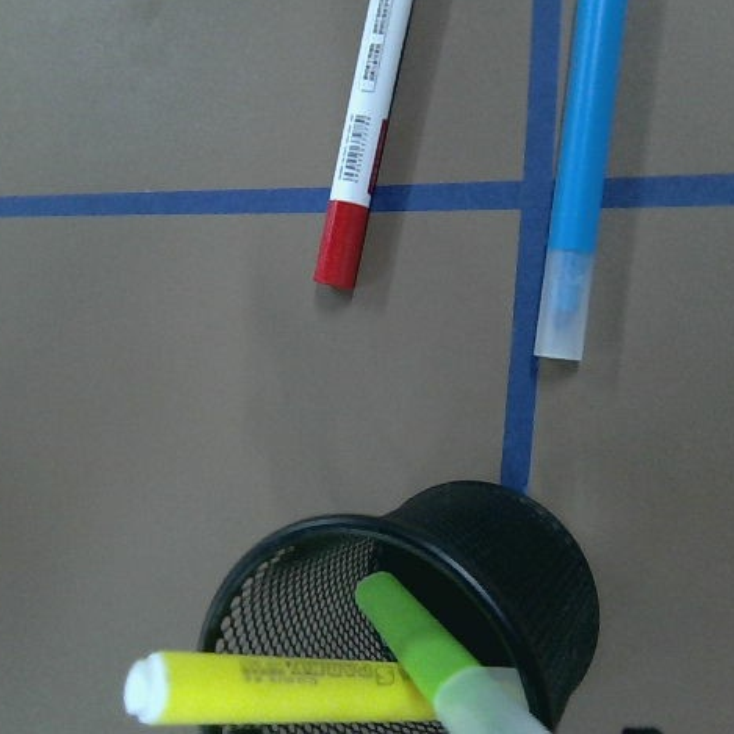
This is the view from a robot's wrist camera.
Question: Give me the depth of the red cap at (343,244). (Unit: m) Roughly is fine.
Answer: 0.27 metres

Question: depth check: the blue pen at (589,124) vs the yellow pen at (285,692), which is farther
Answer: The blue pen

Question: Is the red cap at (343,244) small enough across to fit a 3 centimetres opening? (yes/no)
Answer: Yes

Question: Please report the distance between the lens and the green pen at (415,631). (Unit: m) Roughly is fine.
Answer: 0.19 metres

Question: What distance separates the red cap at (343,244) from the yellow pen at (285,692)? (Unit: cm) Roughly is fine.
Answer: 16 centimetres

